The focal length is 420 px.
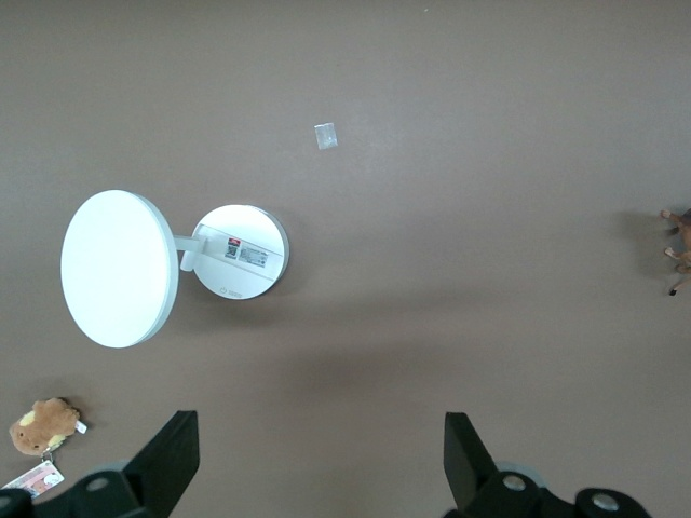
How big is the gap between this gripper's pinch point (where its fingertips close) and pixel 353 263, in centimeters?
38.6

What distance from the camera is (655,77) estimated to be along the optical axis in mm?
510

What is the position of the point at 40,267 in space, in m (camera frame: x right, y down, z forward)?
(-0.412, 0.005, 0.554)

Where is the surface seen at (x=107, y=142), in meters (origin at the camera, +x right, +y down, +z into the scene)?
(-0.310, -0.155, 0.532)

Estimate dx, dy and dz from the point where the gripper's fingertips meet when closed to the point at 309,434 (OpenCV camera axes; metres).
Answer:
(-0.044, 0.173, 0.410)

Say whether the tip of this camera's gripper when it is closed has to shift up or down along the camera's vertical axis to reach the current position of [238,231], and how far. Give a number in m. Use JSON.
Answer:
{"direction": "up", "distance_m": 0.102}

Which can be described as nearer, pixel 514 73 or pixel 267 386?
pixel 514 73

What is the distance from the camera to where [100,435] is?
0.581 metres

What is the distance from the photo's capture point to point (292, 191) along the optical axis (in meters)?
0.535

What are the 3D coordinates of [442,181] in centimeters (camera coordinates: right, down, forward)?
(11.8, -10.4, 53.0)

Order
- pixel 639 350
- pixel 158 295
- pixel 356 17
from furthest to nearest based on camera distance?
pixel 639 350
pixel 356 17
pixel 158 295

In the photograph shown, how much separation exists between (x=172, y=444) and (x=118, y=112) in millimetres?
527

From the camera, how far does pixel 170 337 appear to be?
0.561m

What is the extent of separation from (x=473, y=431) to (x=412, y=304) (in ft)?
1.368

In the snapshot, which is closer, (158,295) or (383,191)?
(158,295)

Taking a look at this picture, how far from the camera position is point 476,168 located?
0.527 m

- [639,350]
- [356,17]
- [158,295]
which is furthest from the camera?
[639,350]

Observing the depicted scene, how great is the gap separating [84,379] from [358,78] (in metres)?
0.544

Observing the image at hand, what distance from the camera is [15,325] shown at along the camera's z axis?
564mm

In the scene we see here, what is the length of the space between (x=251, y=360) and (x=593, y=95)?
1.817 ft

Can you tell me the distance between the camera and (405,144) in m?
0.526

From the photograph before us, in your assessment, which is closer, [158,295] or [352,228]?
[158,295]

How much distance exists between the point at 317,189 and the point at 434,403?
325 millimetres

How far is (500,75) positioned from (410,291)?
292 mm

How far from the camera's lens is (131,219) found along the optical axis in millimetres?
301

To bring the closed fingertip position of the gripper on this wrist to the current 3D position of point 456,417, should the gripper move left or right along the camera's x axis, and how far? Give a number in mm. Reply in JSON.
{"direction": "right", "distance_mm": 47}

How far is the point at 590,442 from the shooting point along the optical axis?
567 millimetres
